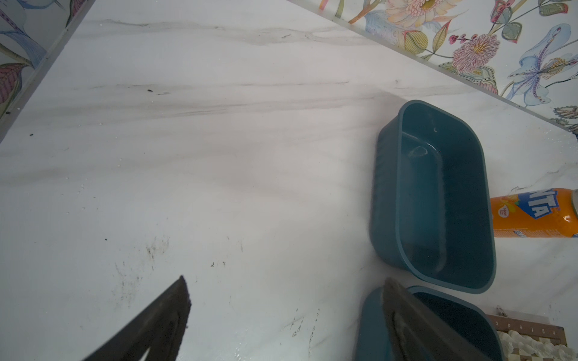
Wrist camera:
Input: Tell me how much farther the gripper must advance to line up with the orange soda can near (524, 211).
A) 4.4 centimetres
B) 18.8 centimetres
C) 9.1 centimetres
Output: B
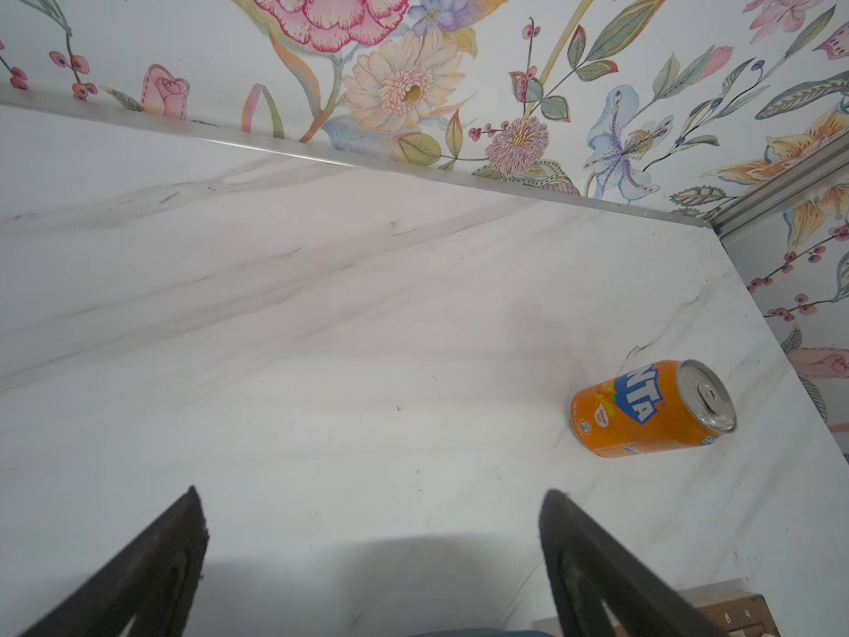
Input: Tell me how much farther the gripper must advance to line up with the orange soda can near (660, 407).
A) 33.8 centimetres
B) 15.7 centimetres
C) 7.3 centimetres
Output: B
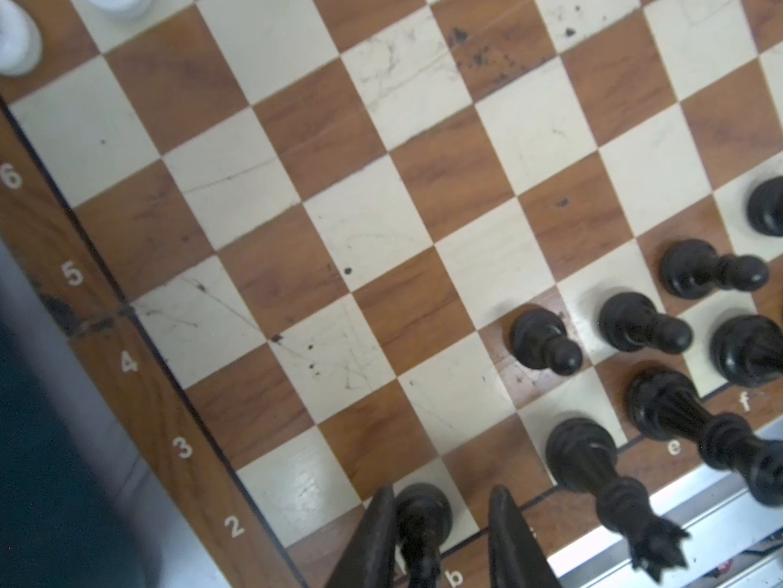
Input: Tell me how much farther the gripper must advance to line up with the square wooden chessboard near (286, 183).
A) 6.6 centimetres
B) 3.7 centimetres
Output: B
